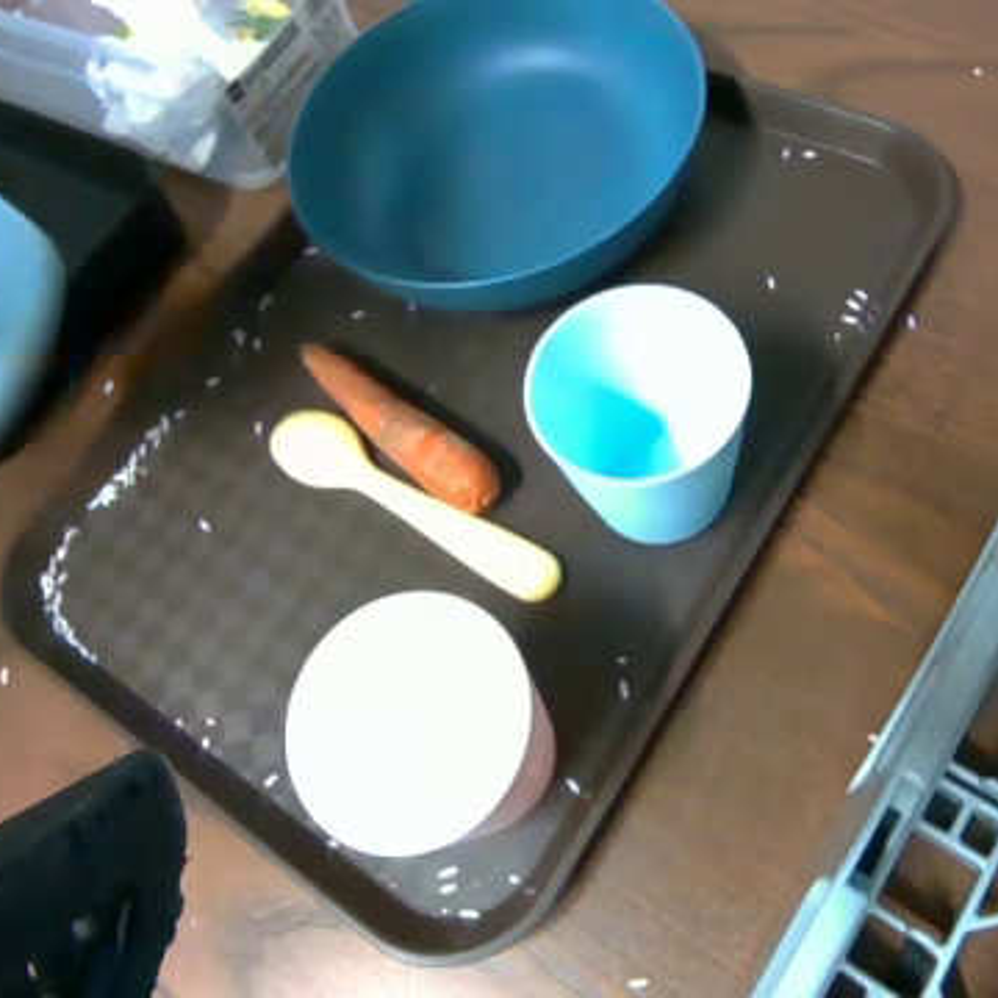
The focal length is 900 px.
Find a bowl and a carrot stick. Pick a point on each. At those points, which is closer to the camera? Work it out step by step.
Bowl: at (500, 120), depth ≈ 47.0 cm
Carrot stick: at (425, 447), depth ≈ 37.3 cm
Depths: 37.3 < 47.0
Answer: carrot stick
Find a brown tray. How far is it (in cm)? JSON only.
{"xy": [192, 566], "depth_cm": 39.9}
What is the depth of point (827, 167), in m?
0.427
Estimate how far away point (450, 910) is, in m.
0.321
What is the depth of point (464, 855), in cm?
32.8
